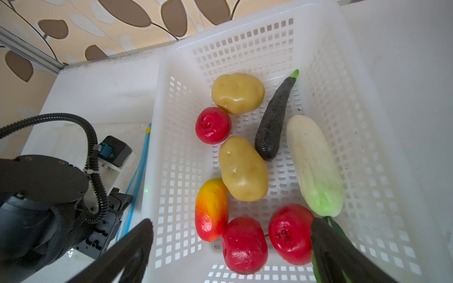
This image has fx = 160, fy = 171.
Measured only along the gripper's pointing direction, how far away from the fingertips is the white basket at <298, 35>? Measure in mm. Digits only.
221

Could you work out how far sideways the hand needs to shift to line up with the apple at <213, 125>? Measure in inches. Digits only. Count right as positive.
-1.1

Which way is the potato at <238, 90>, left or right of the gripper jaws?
right

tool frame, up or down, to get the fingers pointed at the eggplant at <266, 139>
down

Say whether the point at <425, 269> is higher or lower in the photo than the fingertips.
lower

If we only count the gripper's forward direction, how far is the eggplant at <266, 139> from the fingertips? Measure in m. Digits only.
0.148

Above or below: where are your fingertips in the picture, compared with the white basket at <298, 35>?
below

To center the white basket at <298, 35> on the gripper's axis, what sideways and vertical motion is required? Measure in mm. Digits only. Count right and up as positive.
[104, 109]

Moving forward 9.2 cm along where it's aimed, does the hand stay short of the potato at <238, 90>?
yep

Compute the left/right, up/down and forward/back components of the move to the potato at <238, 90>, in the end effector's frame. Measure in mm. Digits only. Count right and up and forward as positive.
[13, 34, 204]

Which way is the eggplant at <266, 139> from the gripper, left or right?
right

